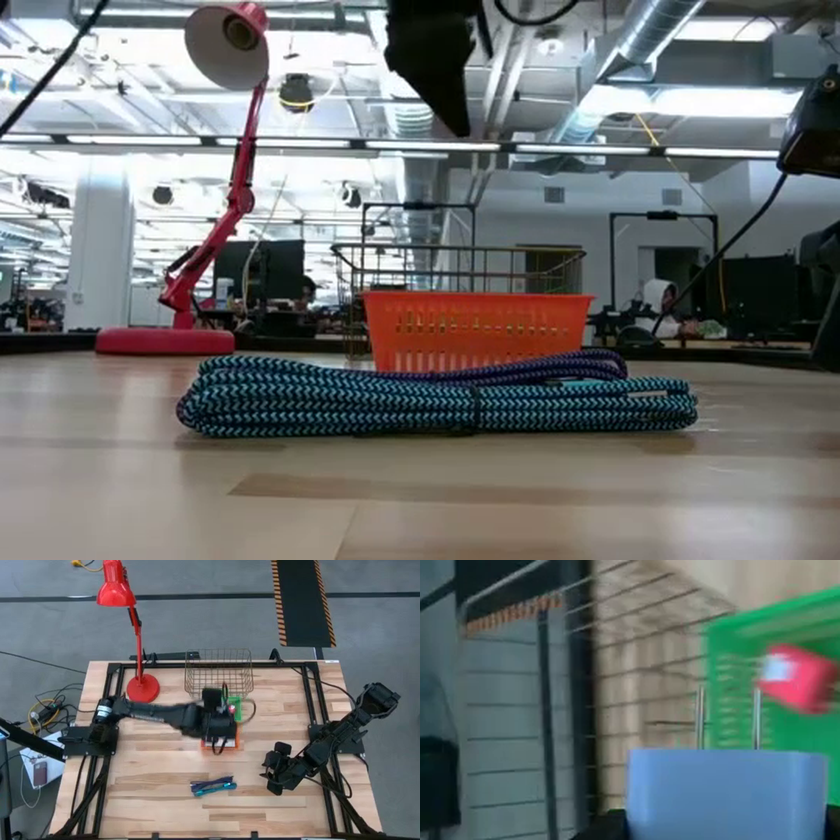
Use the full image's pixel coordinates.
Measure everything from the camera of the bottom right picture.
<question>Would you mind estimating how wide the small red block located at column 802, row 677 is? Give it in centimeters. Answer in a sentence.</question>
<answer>The width across the small red block located at column 802, row 677 works out to 4.4 centimeters.</answer>
